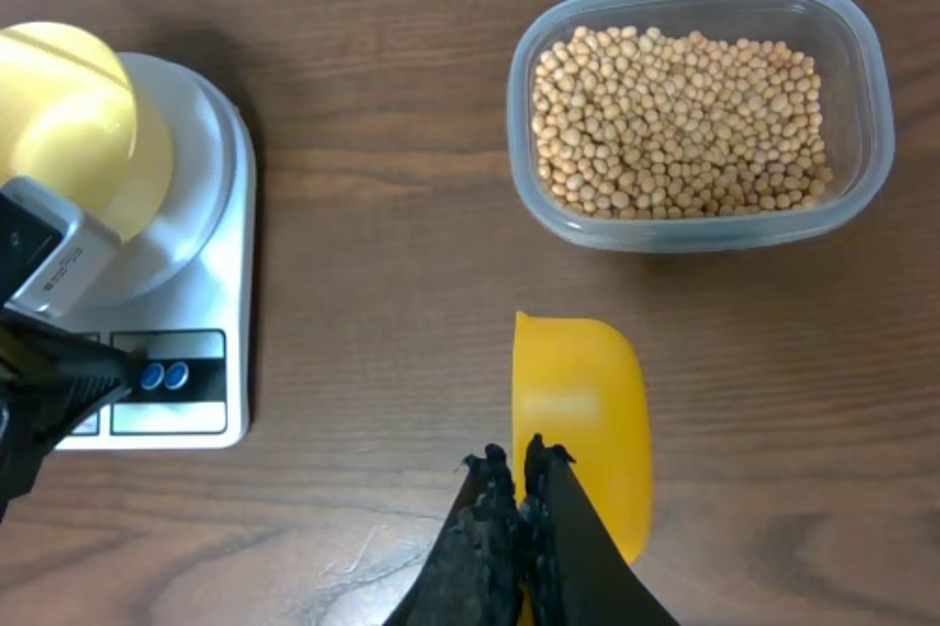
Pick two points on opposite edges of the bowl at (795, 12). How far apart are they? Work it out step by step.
Physical size ≈ 16.2 cm
Edge pixels: (507, 129), (891, 103)
Size in the image = sqrt((891 - 507)^2 + (129 - 103)^2) = 385 px
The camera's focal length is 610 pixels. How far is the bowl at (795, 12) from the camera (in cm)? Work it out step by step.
Distance from the camera = focal length * physical size / size in the image = 610 * 16.2 / 385 = 25.7 cm
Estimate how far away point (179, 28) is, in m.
0.379
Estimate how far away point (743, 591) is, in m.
0.289
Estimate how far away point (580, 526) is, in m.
0.069
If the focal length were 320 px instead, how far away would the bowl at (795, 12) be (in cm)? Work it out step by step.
Distance from the camera = focal length * physical size / size in the image = 320 * 16.2 / 385 = 13.5 cm
